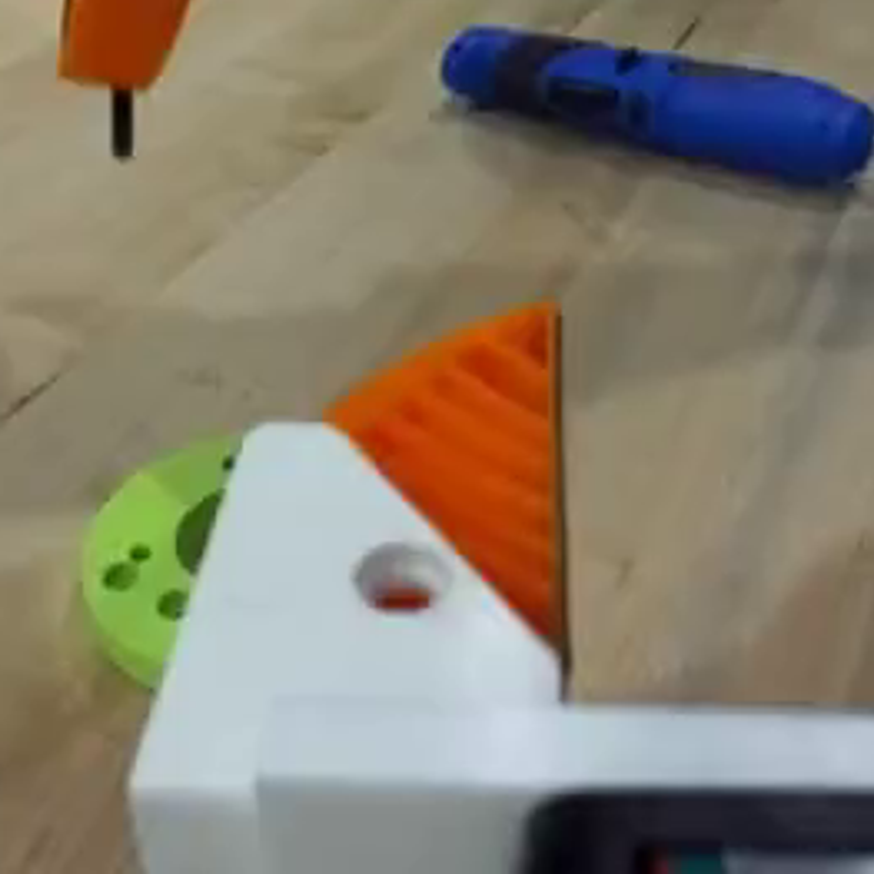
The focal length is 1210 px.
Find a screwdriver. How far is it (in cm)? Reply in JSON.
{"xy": [659, 101], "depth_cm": 55.2}
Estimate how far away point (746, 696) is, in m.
0.336
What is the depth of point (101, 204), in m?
0.514
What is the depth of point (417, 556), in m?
0.113
